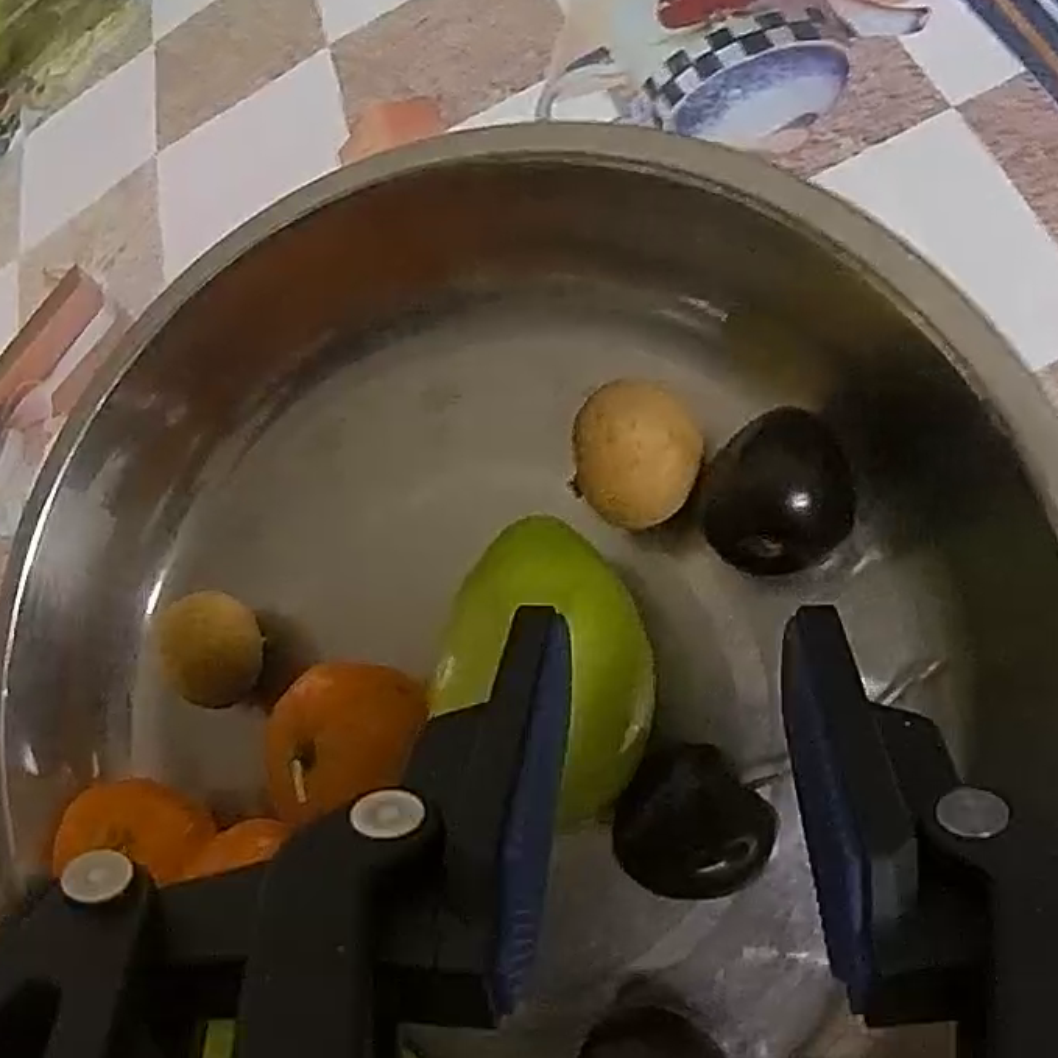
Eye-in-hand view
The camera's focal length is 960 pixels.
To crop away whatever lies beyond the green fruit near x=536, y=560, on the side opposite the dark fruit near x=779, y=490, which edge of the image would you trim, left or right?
left
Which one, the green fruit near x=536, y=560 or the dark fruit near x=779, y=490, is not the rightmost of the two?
the green fruit
